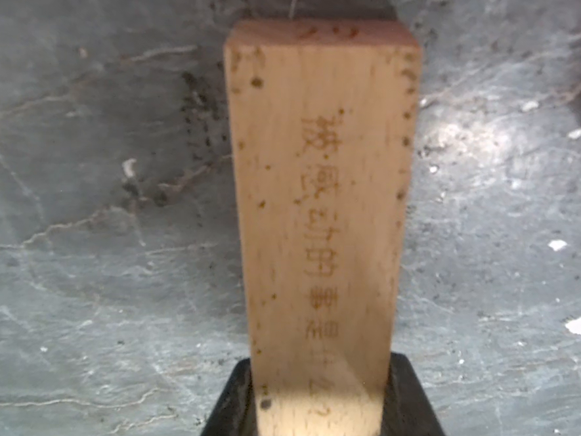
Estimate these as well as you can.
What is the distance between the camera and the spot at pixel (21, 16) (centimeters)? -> That's 6.4 cm.
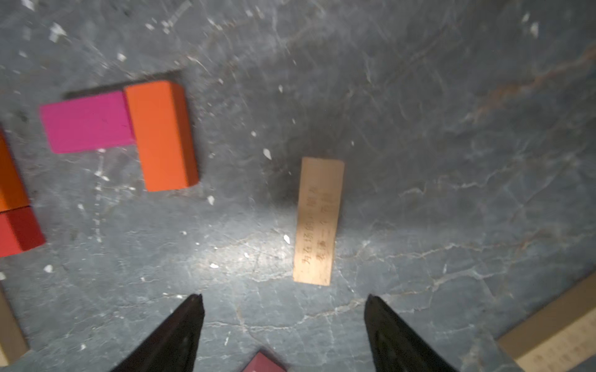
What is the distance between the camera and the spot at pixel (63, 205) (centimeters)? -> That's 16.1 cm.
